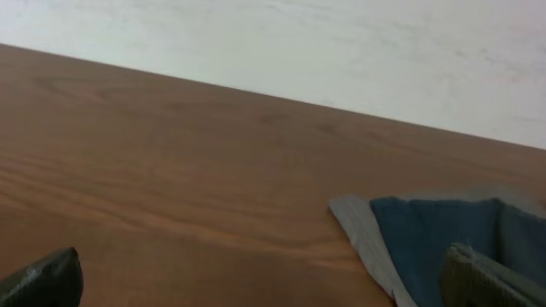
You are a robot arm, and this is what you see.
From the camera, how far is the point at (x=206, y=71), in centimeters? roughly 60.3 centimeters
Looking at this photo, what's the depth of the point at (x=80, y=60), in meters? roughly 0.611 meters
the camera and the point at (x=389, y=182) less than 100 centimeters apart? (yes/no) yes
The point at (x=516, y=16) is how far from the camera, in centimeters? roughly 53.2 centimeters
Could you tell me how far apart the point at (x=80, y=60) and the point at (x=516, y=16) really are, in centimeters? roughly 68.6 centimeters
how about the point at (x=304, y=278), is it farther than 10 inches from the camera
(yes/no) yes
